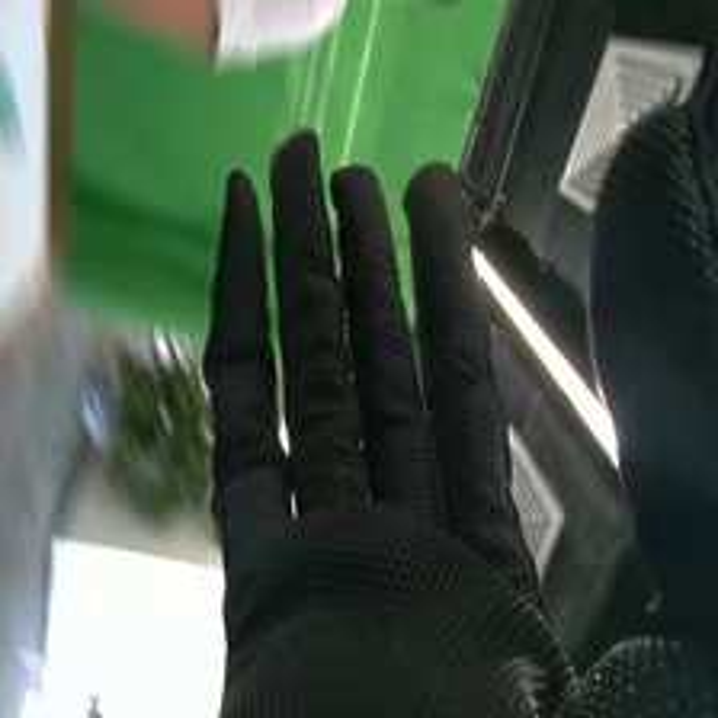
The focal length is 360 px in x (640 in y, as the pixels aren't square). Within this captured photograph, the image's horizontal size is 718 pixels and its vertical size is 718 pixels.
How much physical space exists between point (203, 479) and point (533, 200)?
97.02 inches

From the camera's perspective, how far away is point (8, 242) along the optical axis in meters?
0.292

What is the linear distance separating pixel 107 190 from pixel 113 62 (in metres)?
0.218

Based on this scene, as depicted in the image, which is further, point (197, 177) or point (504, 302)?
point (504, 302)

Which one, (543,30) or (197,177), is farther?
(543,30)

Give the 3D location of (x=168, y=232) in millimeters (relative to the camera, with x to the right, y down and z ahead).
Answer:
(-632, -227, 1169)

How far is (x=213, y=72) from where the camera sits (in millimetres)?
1064

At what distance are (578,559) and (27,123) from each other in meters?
1.999

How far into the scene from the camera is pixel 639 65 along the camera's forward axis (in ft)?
5.248

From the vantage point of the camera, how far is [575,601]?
1682 millimetres

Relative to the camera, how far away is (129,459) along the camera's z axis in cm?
253.5

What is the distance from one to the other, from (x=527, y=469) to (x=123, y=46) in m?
1.965

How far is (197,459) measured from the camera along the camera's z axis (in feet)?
8.716

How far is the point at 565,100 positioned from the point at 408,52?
3.800 feet

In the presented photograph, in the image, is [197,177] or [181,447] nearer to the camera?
[197,177]

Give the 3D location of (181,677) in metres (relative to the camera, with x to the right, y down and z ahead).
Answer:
(-1.299, 1.291, 2.563)

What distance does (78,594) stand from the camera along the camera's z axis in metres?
2.321

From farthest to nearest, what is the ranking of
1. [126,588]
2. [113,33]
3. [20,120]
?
1. [126,588]
2. [113,33]
3. [20,120]

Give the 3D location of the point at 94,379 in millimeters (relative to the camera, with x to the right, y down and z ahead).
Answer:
(-1810, 88, 2418)

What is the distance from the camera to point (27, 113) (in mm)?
290

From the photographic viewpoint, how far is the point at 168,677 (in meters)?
2.534

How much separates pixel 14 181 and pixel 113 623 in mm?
2736

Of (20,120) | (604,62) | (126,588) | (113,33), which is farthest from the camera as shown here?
(126,588)
